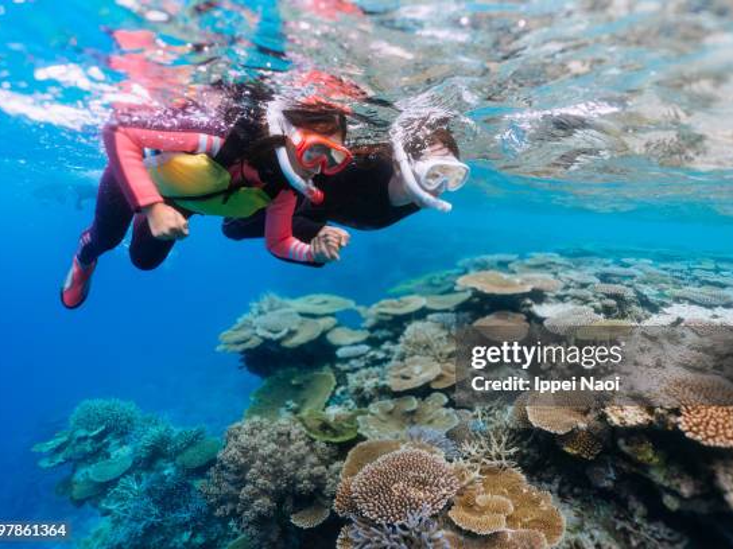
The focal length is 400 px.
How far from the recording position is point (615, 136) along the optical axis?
34.4ft

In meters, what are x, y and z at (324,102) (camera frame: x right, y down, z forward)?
(-0.82, -3.35, 7.85)

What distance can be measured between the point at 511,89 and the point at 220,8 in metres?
5.26

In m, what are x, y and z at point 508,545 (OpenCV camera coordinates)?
(1.36, 2.58, 3.76)

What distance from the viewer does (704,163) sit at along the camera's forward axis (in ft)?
41.2

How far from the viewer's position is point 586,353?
6.09 m

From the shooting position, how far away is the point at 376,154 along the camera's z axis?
15.3 feet

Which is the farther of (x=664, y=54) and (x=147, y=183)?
(x=664, y=54)

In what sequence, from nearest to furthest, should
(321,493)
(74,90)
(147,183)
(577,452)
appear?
(147,183) < (577,452) < (321,493) < (74,90)

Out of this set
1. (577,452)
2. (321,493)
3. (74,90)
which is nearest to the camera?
(577,452)

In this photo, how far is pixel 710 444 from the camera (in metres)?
3.29

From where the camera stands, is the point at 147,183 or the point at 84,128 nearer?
the point at 147,183

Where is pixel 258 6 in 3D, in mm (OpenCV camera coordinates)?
(-1345, -3355, 5056)

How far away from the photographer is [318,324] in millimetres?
10280

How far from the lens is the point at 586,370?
5.69 meters

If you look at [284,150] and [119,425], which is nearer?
[284,150]

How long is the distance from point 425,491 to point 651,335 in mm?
4231

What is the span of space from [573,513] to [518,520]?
70cm

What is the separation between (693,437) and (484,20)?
17.3ft

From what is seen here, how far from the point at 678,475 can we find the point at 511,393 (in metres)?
3.10

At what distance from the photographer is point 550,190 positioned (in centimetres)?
2444

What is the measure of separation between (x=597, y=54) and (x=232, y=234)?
6317mm

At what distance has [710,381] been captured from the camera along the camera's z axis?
3.89m
